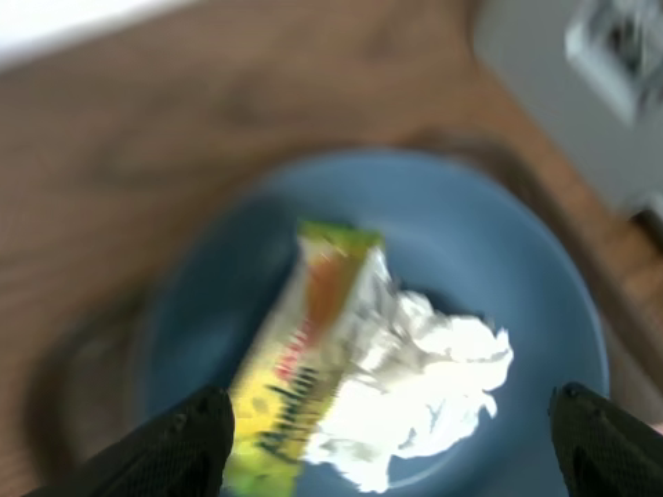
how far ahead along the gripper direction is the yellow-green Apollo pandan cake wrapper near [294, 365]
~8.8 centimetres
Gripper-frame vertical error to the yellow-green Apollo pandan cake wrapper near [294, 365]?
6.4 centimetres down
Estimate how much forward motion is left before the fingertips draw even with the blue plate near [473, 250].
~14.4 centimetres
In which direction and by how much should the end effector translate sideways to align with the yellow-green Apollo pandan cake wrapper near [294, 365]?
4.2 centimetres left
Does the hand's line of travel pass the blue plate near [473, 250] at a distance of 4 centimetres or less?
no
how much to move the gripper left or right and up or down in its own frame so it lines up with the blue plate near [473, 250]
4.5 centimetres right and 3.3 centimetres down
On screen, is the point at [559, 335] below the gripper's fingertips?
no
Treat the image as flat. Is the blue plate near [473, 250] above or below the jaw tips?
above
